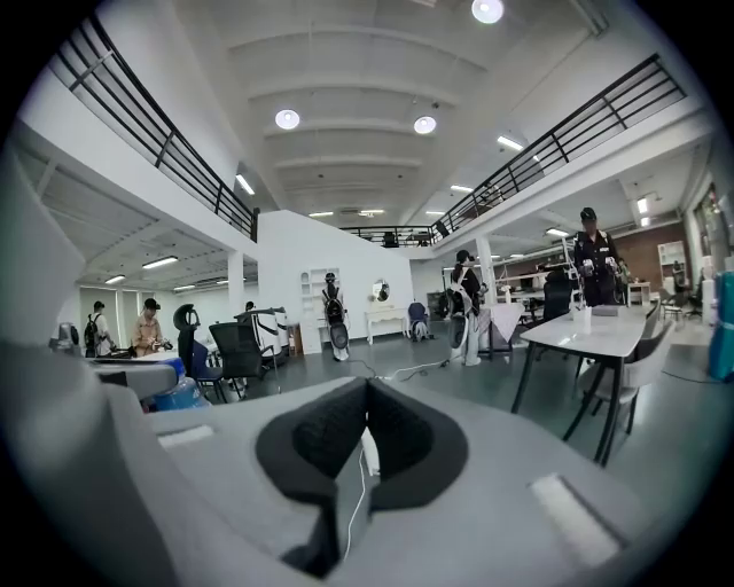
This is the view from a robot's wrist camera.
Question: What's the depth of the surface at 318,339 in this frame, in feet?
Answer: Its depth is about 12 feet.

Question: please estimate depth for the surface at 475,178
[feet]
Answer: Close to 19 feet.

Question: Judging from the image, how far is the surface at 461,330 from the surface at 429,219, in feet?
Answer: The distance is about 31 feet.

Question: Depth estimate for the surface at 429,219, please. [feet]
Answer: Estimated at 32 feet.

Question: Need to know the nearer one: the surface at 260,374 or the surface at 349,349.
Answer: The surface at 260,374, it seems.

Question: Give me the range from the camera to the surface at 461,330. [feet]
Answer: I'd say 7 feet.

